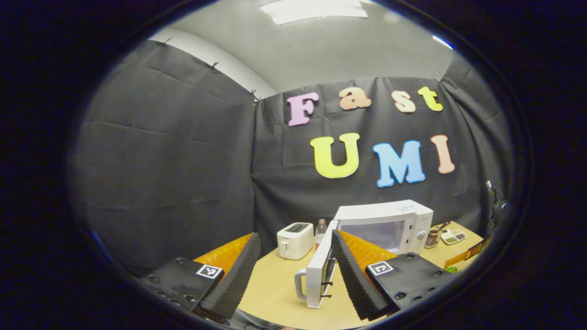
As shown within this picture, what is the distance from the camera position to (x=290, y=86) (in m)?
2.562

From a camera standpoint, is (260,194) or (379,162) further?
(260,194)

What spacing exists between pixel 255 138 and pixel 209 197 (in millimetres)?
714

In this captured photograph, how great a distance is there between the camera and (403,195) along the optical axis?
0.770 meters

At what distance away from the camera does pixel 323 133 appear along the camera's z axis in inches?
41.80

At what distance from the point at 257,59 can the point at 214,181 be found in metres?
2.432

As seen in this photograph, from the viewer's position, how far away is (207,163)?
0.830 metres

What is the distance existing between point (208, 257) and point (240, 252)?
0.098ft

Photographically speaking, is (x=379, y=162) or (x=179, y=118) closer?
(x=179, y=118)

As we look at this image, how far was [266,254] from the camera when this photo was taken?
1.033m

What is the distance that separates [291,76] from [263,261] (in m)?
2.999

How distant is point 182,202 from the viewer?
626 mm

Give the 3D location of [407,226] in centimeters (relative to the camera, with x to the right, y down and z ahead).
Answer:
(47.7, 27.6, 42.3)

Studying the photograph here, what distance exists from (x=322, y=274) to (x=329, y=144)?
93.5cm

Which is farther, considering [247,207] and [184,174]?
[247,207]

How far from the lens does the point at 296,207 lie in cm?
100.5

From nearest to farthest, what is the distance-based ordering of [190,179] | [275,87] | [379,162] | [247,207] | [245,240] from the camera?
1. [245,240]
2. [190,179]
3. [379,162]
4. [247,207]
5. [275,87]

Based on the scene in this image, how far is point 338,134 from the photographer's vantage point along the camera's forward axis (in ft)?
3.333

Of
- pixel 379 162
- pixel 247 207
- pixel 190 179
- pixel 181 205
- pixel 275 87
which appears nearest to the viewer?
pixel 181 205

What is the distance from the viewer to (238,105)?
114.7 centimetres

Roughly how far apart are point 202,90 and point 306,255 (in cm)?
145.4

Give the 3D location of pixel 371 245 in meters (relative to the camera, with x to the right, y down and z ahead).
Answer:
(0.069, 0.079, 0.099)

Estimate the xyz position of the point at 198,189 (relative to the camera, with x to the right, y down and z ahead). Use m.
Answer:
(-0.566, 0.150, 0.734)
